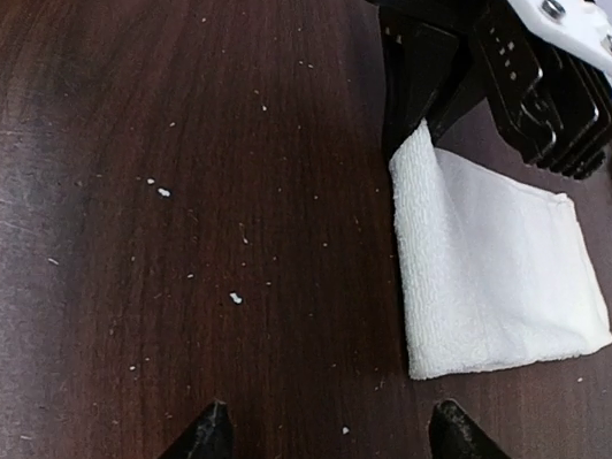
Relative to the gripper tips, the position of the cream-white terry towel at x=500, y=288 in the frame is higher.
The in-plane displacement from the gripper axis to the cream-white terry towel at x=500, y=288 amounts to 10.2 cm right and 3.9 cm down.
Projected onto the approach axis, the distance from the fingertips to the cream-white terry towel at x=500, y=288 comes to 11.6 cm.
